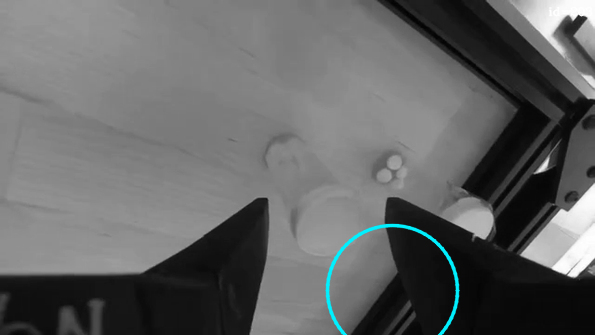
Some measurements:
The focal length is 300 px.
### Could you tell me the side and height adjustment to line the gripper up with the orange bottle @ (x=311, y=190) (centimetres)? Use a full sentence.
For a straight-on approach to the orange bottle @ (x=311, y=190), shift the end effector 0.5 cm left and 1.1 cm up.

